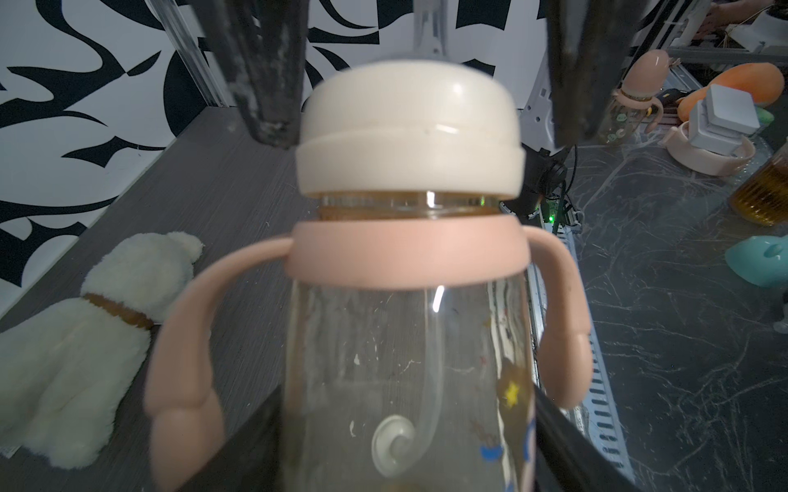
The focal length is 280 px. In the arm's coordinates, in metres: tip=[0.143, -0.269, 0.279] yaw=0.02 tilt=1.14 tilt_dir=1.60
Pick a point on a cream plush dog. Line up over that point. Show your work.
Cream plush dog: at (135, 285)
Where the gripper would land: (410, 445)
Offset right in the image ≈ -0.310 m
Offset up in the image ≈ 0.136 m
Image right, in the arm's axes = (cos(yaw), sin(yaw)) = (cos(0.02), sin(0.02)) = (1.000, 0.020)
Image up, in the arm's axes = (-sin(yaw), cos(yaw)) = (-0.020, 1.000)
Move = offset right · image right + offset up · image up = -0.310 · (1.000, 0.020) + 0.136 · (-0.020, 1.000) = (-0.313, 0.130) m
Target = tip + move = (0.143, -0.269) + (-0.313, 0.130) = (-0.170, -0.139) m
Distance to move = √((-0.313)² + 0.130²) = 0.339 m
Lined up before moving (within 0.02 m)? 0.339 ≥ 0.02, so no
